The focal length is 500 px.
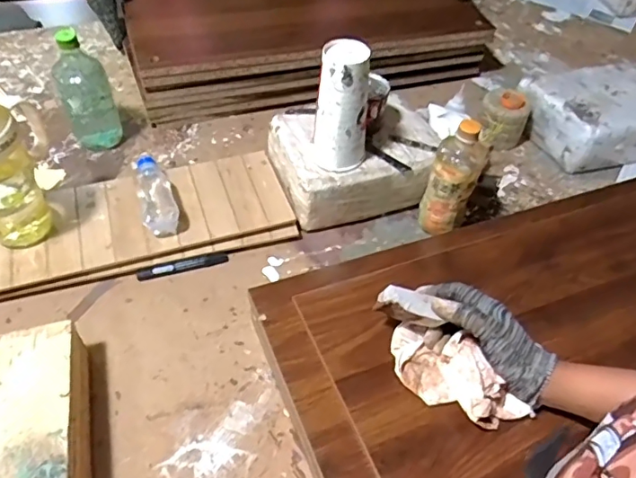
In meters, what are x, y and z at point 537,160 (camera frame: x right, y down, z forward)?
(0.436, -0.156, 0.996)

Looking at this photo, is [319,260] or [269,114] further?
[269,114]

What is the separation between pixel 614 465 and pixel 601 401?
0.763 ft

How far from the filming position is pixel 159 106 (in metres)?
0.951

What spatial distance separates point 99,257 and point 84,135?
0.972 feet

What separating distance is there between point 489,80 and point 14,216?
101.6 centimetres

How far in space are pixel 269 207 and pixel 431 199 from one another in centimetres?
25.6

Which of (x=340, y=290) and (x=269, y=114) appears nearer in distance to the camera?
(x=340, y=290)

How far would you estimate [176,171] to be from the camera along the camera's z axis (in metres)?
0.854

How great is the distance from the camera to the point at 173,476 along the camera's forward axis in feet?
1.774

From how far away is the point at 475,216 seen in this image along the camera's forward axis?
2.890 ft

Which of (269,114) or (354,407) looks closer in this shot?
(354,407)

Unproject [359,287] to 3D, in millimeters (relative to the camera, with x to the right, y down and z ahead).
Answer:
(54, 62, 642)

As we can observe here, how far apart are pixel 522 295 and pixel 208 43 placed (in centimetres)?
85.8

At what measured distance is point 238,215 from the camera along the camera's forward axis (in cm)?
78.7

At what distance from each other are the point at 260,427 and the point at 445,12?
38.53 inches

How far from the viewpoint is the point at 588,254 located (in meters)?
0.698

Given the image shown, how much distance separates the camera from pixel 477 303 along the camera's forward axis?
535 mm

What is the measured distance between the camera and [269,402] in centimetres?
60.8

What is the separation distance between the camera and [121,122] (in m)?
0.952

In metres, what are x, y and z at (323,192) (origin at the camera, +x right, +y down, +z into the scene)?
(0.009, -0.069, 0.748)

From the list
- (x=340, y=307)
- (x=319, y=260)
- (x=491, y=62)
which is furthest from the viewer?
(x=491, y=62)

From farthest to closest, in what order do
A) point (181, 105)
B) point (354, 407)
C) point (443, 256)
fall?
1. point (181, 105)
2. point (443, 256)
3. point (354, 407)
